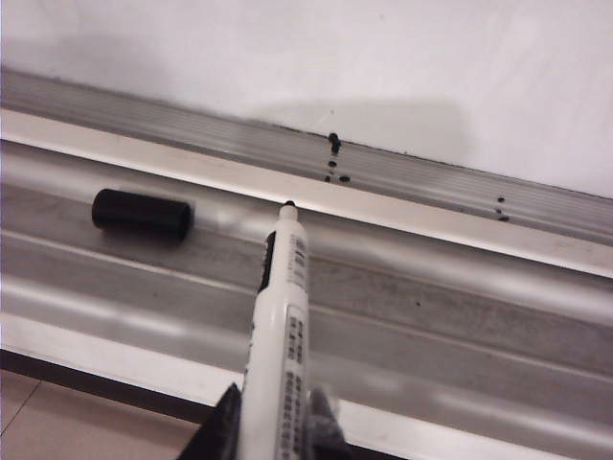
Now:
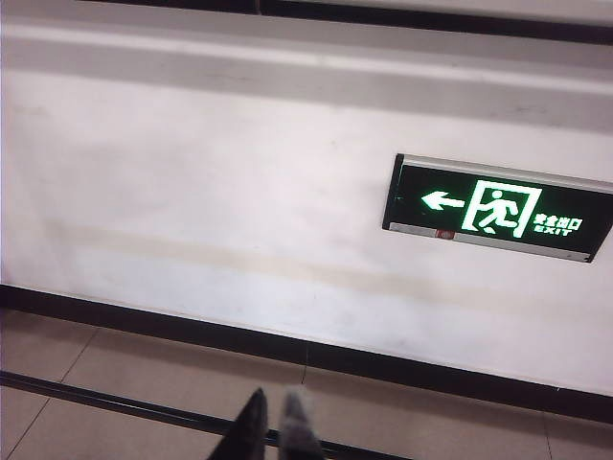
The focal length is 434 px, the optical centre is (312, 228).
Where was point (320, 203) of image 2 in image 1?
hidden
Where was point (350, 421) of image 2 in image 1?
out of view
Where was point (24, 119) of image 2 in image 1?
out of view
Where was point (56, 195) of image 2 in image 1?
out of view
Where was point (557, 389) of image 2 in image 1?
out of view
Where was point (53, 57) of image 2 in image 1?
out of view
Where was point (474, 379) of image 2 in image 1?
out of view
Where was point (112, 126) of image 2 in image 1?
hidden
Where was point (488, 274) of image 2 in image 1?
hidden
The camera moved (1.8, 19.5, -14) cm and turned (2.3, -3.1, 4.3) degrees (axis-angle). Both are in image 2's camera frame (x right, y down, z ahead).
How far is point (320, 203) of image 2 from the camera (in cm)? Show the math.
Match in image 1: hidden, so can't triangulate
Depth ≈ 82.6 cm
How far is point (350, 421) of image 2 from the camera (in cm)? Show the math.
Match in image 1: out of view, so can't triangulate
Depth ≈ 101.2 cm
